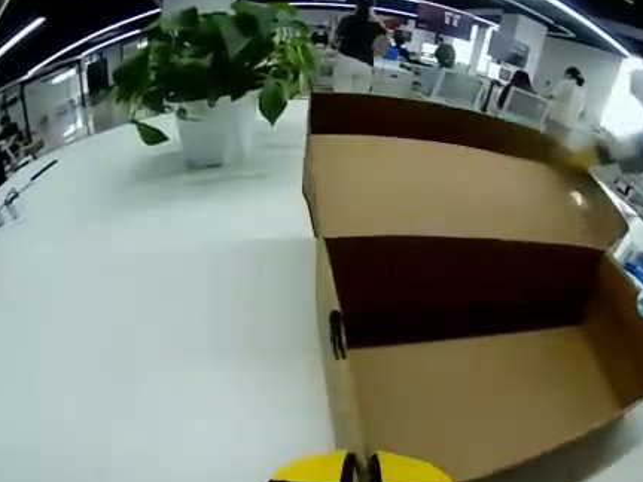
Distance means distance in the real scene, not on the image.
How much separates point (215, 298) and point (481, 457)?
261mm

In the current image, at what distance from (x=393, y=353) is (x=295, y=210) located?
9.32 inches

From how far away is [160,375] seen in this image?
0.213 m

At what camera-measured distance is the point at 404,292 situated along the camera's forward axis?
0.229 metres

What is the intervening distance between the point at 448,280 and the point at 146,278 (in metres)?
0.298

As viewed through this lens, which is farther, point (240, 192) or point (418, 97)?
point (418, 97)

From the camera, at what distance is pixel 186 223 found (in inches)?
15.08

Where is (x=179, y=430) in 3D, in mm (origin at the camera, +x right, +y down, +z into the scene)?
(-108, 127, 178)

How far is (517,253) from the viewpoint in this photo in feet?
0.715

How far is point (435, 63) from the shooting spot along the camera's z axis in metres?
2.412

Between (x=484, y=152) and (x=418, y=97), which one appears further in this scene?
(x=418, y=97)

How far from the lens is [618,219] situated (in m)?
0.228

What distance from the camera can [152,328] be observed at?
0.822 ft

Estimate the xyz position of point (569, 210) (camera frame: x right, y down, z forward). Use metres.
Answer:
(0.261, -0.049, 0.261)

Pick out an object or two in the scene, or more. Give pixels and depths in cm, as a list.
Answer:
- white round counter (112, 351): 22.7 cm

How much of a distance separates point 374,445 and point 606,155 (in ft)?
1.178

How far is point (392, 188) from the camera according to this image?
0.257 metres

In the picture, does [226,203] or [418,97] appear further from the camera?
[418,97]
